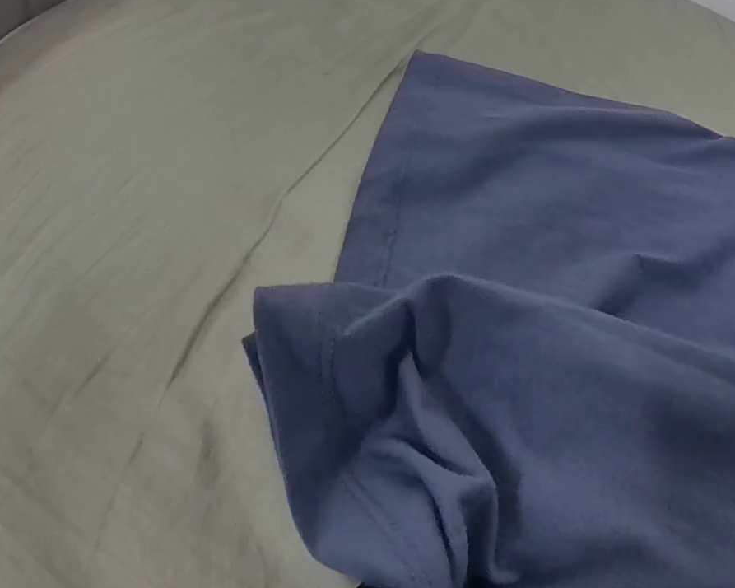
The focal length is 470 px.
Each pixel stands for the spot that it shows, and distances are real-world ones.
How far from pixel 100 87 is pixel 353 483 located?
12.54 inches

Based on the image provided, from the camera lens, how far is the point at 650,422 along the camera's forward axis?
0.419ft

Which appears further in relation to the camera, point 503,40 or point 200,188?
point 503,40

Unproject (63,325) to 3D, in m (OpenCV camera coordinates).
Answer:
(-0.119, 0.007, 0.160)

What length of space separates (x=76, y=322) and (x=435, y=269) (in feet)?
0.455

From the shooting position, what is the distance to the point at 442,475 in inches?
4.22

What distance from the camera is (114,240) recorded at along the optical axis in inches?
7.34

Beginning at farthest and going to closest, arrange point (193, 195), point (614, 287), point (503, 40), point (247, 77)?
point (503, 40) > point (247, 77) > point (193, 195) > point (614, 287)

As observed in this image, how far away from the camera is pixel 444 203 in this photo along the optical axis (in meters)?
0.196

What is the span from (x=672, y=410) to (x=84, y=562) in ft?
0.631

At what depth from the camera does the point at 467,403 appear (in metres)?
0.132

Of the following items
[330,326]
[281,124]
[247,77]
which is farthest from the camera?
[247,77]

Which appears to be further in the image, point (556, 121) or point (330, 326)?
point (556, 121)

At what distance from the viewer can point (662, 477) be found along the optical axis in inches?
4.74

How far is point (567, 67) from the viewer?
0.998ft

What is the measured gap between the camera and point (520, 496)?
0.380ft

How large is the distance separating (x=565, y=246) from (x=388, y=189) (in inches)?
3.08

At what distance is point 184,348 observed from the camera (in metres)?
0.153

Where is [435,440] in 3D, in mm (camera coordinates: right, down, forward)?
(18, 38, 118)

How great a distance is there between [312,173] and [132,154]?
0.102 m

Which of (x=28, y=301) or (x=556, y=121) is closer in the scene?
(x=28, y=301)

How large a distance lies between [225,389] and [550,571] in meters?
0.113

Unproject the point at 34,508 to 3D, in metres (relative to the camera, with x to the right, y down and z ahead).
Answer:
(-0.111, 0.062, 0.117)
